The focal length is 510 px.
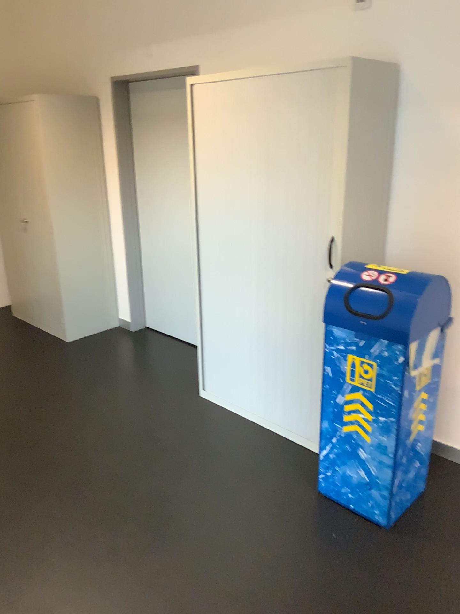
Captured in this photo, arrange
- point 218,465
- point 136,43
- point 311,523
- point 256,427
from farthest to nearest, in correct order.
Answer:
point 136,43 > point 256,427 > point 218,465 > point 311,523

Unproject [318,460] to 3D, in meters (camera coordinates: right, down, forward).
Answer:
(0.42, 0.75, 2.40)

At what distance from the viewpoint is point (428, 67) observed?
2.30 m

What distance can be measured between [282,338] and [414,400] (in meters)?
0.85

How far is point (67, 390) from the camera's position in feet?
11.1

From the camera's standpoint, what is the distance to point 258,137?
250cm

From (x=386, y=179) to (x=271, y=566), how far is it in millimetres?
1758

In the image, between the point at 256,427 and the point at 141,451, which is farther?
the point at 256,427

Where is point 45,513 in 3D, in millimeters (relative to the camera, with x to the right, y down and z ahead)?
(-817, 948, 2270)

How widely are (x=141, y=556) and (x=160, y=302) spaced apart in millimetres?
2500

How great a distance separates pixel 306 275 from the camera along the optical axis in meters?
2.51

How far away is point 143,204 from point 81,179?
515mm

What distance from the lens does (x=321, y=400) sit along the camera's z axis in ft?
7.79

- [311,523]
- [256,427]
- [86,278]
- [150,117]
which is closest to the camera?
[311,523]

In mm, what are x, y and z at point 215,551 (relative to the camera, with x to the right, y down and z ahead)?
(-54, 1011, 2051)

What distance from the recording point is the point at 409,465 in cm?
212

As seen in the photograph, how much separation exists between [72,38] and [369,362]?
3.55 meters

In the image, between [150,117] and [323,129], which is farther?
[150,117]

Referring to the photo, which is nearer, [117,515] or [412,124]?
[117,515]

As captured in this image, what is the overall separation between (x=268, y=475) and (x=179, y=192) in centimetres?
219

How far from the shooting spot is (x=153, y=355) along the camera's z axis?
394 cm

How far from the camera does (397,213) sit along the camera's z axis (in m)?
2.53

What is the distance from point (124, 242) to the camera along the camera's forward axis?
4.26 meters
